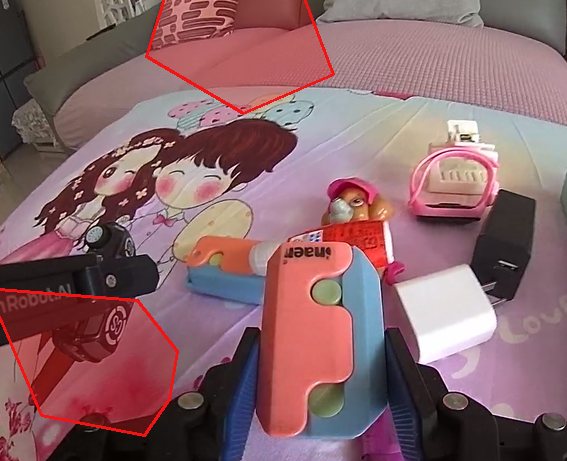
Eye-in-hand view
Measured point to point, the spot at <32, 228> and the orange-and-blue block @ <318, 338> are 40 cm apart.
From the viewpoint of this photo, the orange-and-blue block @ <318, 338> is 10 cm away.
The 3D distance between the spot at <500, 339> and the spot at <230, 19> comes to 113 cm.
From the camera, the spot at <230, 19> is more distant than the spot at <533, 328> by 80 cm.
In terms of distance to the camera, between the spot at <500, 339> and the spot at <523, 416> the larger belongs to the spot at <500, 339>.
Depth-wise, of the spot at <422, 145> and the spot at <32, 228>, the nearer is the spot at <422, 145>.
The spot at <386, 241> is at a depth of 16 cm.
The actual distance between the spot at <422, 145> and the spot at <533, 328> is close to 18 cm.
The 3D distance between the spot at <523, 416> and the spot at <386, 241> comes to 11 cm.
